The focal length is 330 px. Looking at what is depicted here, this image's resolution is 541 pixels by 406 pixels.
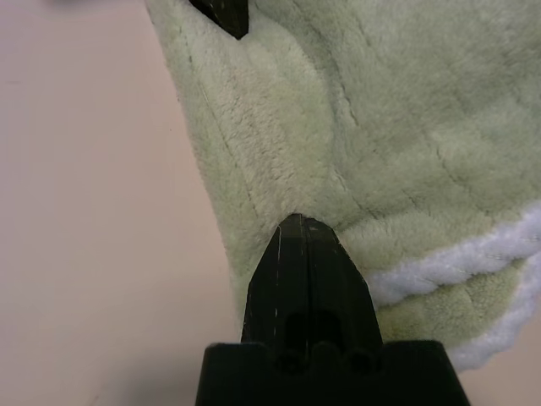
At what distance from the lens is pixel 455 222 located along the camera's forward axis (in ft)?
0.338

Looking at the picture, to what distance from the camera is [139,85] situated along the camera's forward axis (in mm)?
125

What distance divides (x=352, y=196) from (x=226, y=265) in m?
0.049

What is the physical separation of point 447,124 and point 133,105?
4.40 inches

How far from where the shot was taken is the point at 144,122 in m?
0.122

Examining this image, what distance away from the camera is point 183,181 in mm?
118

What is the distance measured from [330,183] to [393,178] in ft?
0.068

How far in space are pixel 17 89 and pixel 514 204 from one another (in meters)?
0.169

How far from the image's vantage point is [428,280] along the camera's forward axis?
10.0cm

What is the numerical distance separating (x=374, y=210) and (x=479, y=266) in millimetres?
35

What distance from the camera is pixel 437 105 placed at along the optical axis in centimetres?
11.4

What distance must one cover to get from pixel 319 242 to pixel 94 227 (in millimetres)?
73

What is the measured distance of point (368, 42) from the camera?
0.123 m

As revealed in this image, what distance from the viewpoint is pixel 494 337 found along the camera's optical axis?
9.8 centimetres

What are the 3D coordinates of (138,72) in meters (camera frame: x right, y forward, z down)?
(-0.049, 0.127, -0.050)

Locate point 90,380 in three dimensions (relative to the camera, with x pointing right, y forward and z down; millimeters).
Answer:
(-52, 96, 52)

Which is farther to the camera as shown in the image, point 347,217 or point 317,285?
point 347,217

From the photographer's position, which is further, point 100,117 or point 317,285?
point 100,117

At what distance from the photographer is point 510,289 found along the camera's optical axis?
0.322 feet

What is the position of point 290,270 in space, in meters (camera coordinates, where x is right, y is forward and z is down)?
(0.007, 0.092, 0.019)
